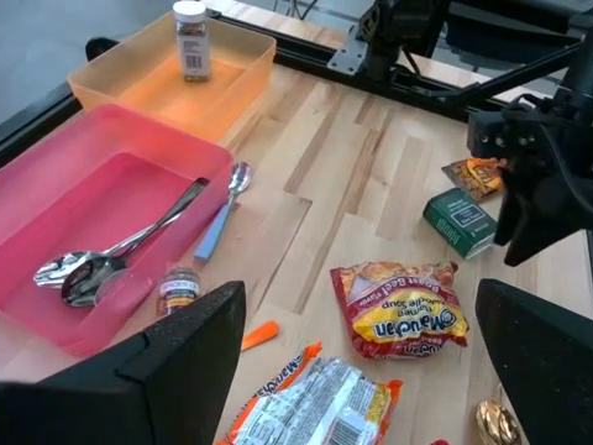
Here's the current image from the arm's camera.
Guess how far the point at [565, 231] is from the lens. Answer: It's about 32.0 cm away.
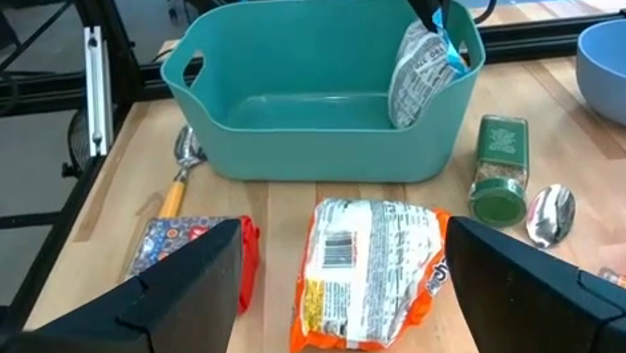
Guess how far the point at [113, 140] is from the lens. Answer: It's about 51.3 cm away.
